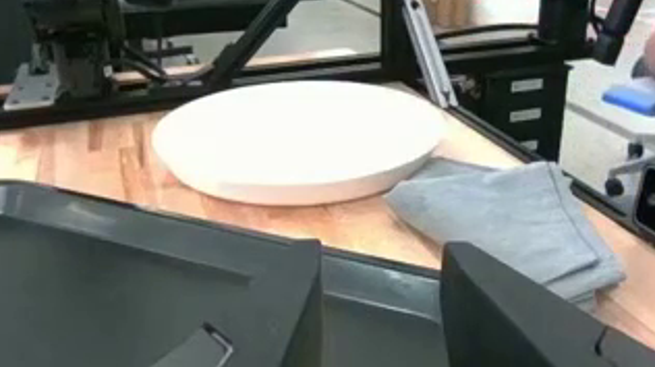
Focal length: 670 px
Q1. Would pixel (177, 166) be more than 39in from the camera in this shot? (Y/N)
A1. N

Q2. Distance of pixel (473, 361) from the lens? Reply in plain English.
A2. It's 3.5in away.

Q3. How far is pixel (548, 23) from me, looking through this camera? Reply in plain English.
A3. It's roughly 35.0in from the lens.

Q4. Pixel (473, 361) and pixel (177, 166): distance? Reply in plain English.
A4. About 18.7in apart.

